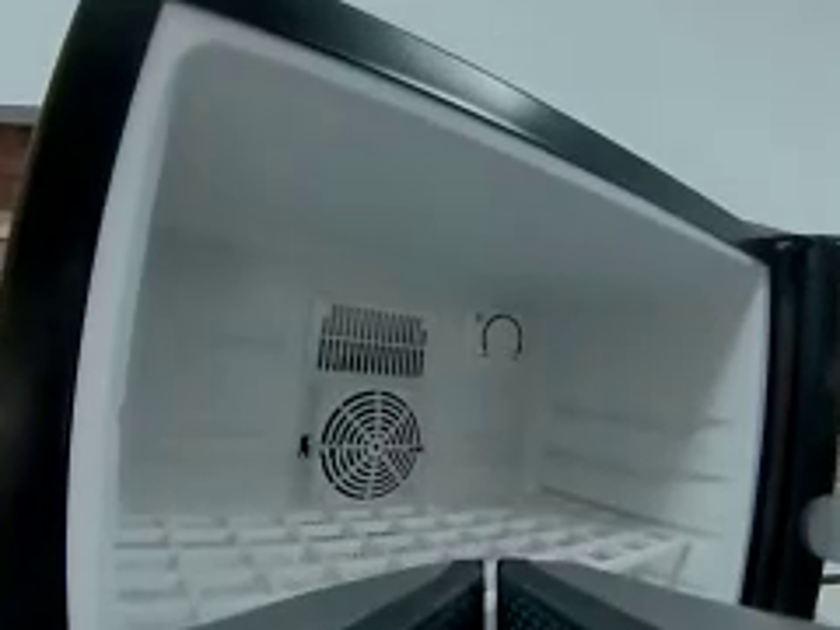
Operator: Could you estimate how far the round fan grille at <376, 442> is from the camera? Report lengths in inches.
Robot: I'd estimate 14.6 in.
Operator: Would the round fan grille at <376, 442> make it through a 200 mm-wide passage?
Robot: Yes
